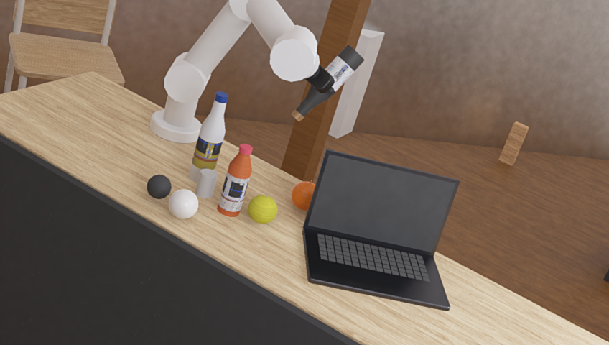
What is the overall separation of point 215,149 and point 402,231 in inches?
19.36

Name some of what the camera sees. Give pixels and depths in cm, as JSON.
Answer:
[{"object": "cylinder", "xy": [206, 183], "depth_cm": 224.4}]

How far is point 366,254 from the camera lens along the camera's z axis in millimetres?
2216

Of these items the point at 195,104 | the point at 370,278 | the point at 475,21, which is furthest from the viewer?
the point at 475,21

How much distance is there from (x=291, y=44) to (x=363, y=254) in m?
0.512

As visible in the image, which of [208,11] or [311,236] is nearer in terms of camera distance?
[311,236]

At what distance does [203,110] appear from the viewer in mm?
5003

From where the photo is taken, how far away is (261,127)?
16.714ft

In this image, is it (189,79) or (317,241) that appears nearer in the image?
(317,241)

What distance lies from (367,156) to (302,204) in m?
2.862

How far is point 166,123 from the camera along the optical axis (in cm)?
248.8

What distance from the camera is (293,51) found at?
217.8 centimetres

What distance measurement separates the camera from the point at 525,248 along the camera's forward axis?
184.77 inches

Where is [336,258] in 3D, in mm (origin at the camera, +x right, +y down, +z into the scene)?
(73, 196, 2161)

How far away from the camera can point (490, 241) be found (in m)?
4.654

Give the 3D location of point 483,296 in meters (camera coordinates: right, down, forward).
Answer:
(0.420, 0.290, 2.221)

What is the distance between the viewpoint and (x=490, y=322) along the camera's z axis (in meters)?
2.127

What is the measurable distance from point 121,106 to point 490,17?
3219 millimetres
